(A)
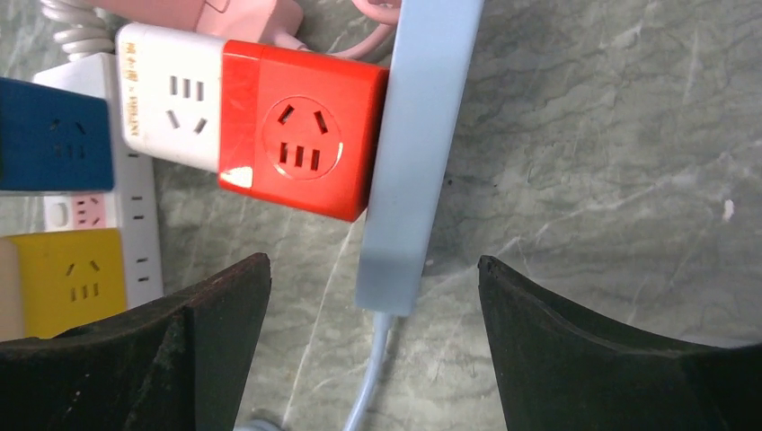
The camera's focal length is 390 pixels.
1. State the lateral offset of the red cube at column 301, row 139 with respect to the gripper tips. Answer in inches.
1.0 inches to the left.
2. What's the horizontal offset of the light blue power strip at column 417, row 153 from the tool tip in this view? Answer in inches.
0.7 inches to the right.
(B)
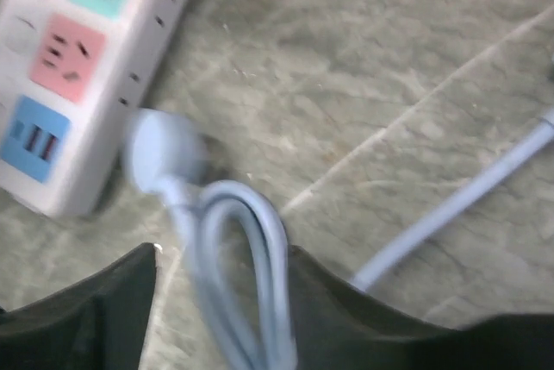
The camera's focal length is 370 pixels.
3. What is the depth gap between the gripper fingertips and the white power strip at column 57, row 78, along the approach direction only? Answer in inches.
3.1 inches.
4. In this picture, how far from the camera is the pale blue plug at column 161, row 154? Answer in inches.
6.0 inches.
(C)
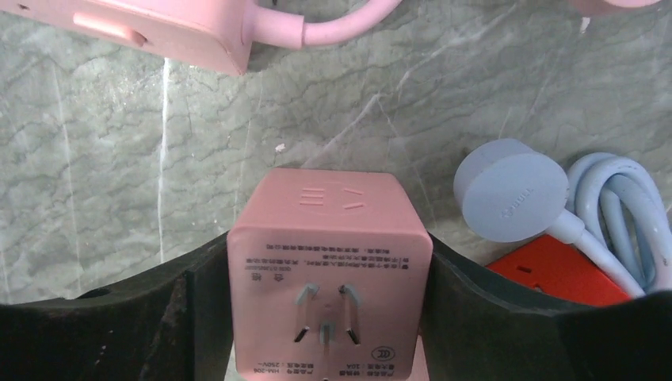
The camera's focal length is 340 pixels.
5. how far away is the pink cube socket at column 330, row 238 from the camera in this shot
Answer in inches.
3.9 inches.
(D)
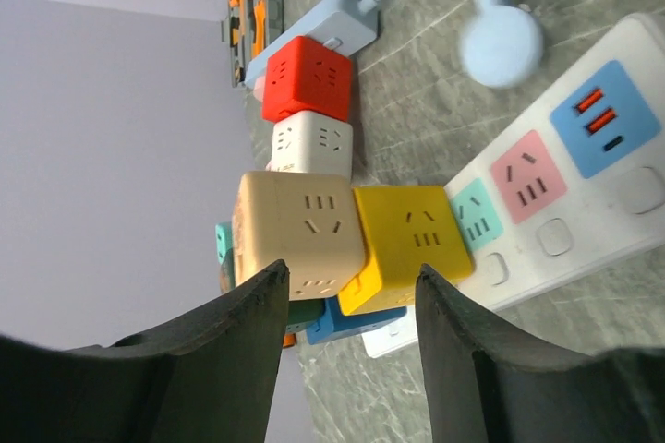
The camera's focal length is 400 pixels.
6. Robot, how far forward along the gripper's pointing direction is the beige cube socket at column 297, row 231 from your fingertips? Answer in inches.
1.5 inches.
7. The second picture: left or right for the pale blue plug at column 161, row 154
Left.
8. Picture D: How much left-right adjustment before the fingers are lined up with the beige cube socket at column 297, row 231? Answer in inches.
1.1 inches to the left.
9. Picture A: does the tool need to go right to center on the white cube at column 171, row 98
Nope.
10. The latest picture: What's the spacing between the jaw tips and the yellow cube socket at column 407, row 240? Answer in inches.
2.8 inches.
